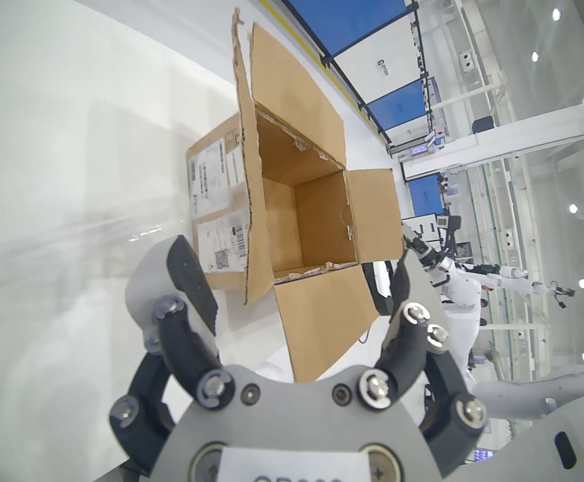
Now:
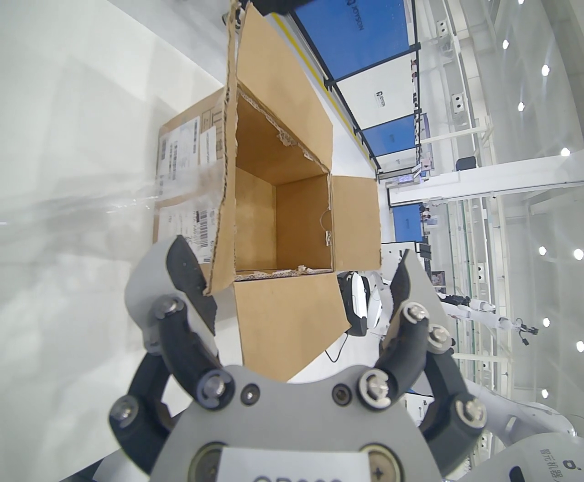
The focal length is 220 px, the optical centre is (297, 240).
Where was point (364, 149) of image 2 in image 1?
[372, 124]
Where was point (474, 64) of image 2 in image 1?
[479, 18]
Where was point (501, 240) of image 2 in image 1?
[528, 202]
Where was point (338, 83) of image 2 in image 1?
[336, 58]
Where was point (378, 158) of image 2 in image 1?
[388, 131]
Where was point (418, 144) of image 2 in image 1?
[428, 111]
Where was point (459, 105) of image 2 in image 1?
[468, 63]
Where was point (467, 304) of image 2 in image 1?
[497, 272]
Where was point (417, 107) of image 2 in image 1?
[423, 72]
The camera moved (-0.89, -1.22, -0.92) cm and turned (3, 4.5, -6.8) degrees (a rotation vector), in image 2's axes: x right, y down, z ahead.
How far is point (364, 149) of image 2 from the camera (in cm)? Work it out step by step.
Same point in image 1: (372, 124)
Lens distortion: small
Corrected for the turn = (372, 124) rotated by (-3, -4.5, 6.8) degrees = (363, 149)
Disparity in x = 363 − 364 = -1 px, too small to triangulate
Depth by eye ≈ 431.6 cm
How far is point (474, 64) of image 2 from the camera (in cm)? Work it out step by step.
Same point in image 1: (479, 18)
Lens distortion: too large to triangulate
Depth by eye ≈ 483.9 cm
